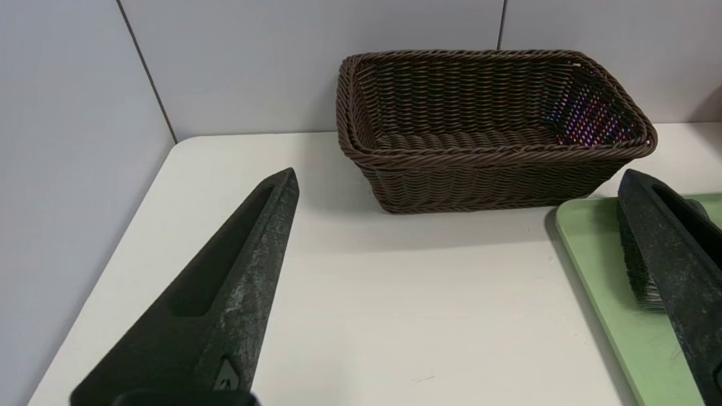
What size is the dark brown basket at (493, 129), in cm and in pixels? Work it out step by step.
True size ≈ 29.2 cm
Opposite edges: (338, 134), (649, 121)
Size in pixels = √((649 - 338)² + (134 - 121)²) = 311 px
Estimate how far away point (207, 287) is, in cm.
7.8
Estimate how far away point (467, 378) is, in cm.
32.2
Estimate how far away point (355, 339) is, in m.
0.343
